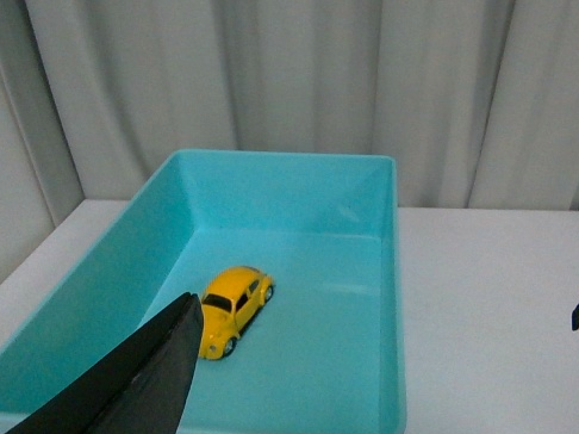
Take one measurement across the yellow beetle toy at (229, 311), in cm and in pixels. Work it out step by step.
Actual span ≈ 4.7 cm
Edges: (203, 293), (247, 325)
Span in pixels = √((247 - 203)² + (325 - 293)²) = 54 px
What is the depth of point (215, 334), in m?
0.370
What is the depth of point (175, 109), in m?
0.507
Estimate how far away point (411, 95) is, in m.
0.493
